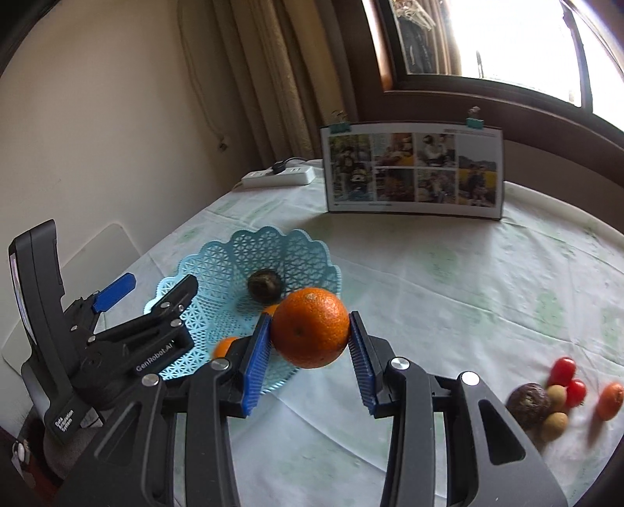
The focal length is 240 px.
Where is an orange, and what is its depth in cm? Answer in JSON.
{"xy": [311, 321], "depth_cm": 10.4}
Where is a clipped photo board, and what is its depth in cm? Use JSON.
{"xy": [414, 166], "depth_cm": 31.6}
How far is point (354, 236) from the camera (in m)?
0.335
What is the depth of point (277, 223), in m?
0.407
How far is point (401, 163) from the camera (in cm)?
32.3
